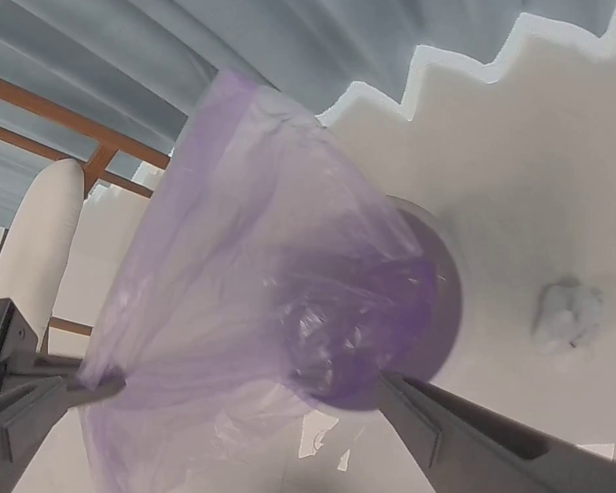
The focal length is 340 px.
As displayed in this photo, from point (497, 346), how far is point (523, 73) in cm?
43.8

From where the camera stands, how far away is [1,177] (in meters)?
1.169

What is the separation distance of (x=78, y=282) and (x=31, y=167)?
0.542 metres

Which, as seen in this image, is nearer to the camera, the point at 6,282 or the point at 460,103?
the point at 6,282

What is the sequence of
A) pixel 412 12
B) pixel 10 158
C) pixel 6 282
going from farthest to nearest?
1. pixel 10 158
2. pixel 412 12
3. pixel 6 282

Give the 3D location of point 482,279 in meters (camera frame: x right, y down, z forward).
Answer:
(0.262, 0.051, 0.501)

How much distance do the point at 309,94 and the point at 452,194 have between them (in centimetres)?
33.9

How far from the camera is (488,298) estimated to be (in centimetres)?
49.0

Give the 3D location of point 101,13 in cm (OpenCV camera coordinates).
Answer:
(-33.3, -39.8, 42.5)

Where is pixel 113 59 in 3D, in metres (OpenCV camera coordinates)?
(-0.351, -0.351, 0.506)

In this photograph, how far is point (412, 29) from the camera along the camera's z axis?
20.93 inches

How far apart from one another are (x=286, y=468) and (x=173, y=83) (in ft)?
2.556

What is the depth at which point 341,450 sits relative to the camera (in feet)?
1.762

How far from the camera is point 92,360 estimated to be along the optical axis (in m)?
0.164

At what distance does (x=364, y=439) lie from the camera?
524 mm

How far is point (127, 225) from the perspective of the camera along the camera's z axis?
109.2 cm

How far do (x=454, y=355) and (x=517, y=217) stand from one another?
0.306 m

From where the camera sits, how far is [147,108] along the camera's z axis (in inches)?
28.99

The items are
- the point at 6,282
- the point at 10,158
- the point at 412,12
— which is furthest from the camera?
the point at 10,158

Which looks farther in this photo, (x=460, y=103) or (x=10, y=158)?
(x=10, y=158)

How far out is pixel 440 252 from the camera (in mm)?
321

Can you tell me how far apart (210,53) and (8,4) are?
43.6 centimetres
